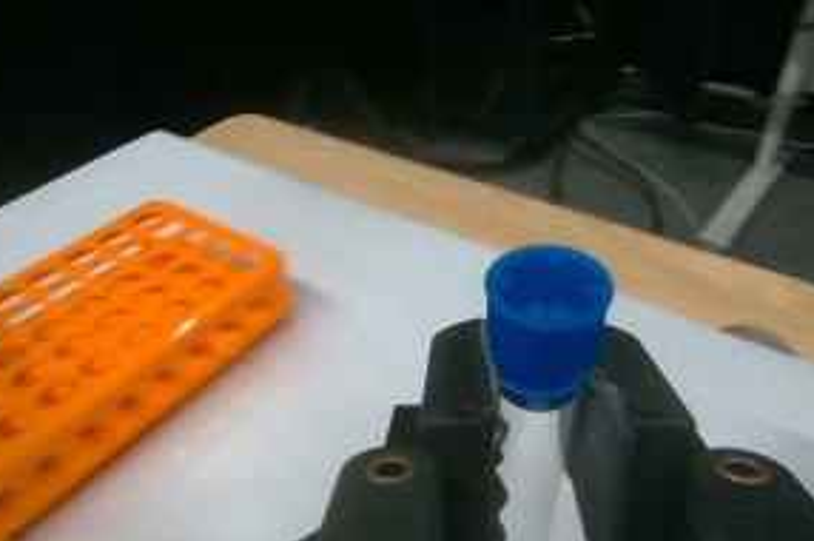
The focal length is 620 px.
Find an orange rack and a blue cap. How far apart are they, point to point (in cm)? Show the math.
Orange rack: at (24, 385), depth ~ 28.8 cm
Blue cap: at (550, 289), depth ~ 7.4 cm
Difference across the image ~ 21.9 cm
Depth difference = 28.8 - 7.4 = 21.4 cm
Total distance = sqrt(difference across the image**2 + depth difference**2) = sqrt(21.9**2 + 21.4**2) = 30.6 cm
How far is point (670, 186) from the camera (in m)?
1.63
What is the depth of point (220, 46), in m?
1.36
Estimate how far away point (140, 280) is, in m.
0.34
